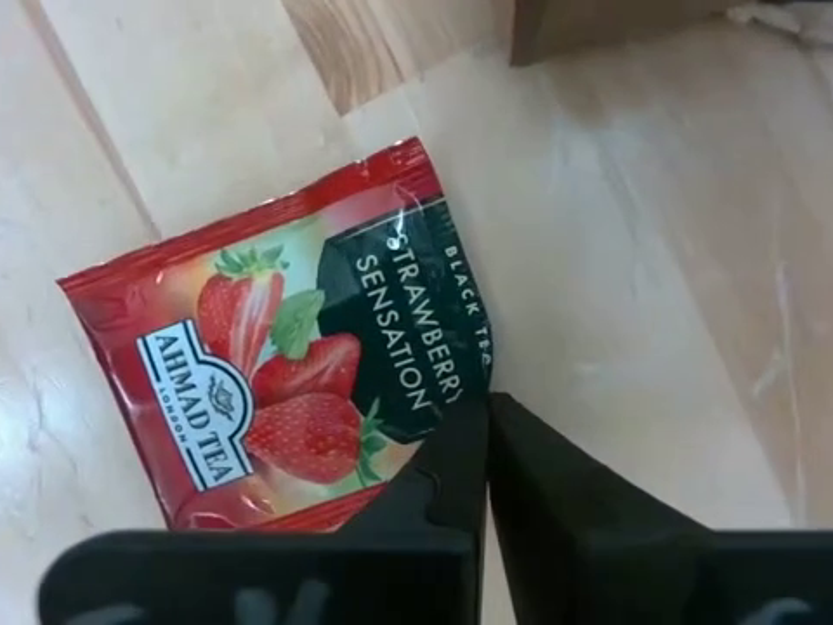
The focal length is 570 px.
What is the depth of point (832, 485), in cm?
9.8
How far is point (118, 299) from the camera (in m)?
0.101
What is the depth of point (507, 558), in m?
0.088
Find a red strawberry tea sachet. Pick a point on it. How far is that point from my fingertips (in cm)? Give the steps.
Where the fingertips would meet: pixel (484, 411), depth ~ 10.9 cm
Red strawberry tea sachet: pixel (280, 391), depth ~ 10.1 cm
Ahead = object depth - fingertip depth = 10.1 - 10.9 = -0.8 cm
Right of the fingertips ~ -3.7 cm
Down from the fingertips ~ -0.5 cm
Straight-line distance = sqrt(ahead**2 + right**2 + down**2) = sqrt((-0.8)**2 + (-3.7)**2 + (-0.5)**2) = 3.8 cm
